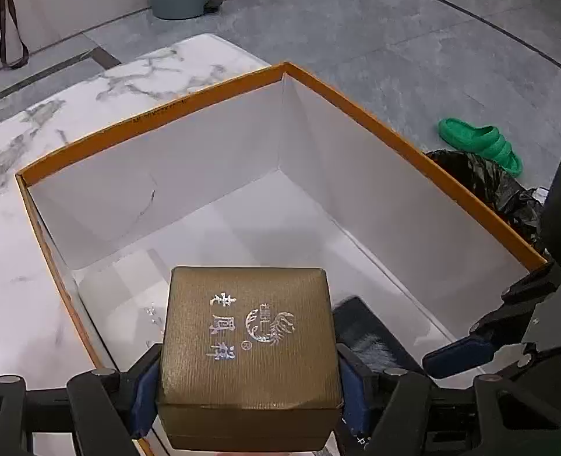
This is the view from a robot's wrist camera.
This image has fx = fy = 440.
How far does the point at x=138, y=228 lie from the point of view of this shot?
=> Looks like 33 cm.
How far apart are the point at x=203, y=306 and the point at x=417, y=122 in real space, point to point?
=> Roughly 117 cm in a straight line.
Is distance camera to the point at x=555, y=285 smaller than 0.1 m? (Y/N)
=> N.
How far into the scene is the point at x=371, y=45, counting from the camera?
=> It's roughly 148 cm from the lens.
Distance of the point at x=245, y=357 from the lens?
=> Roughly 13 cm.
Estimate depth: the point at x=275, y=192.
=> The depth is 39 cm.
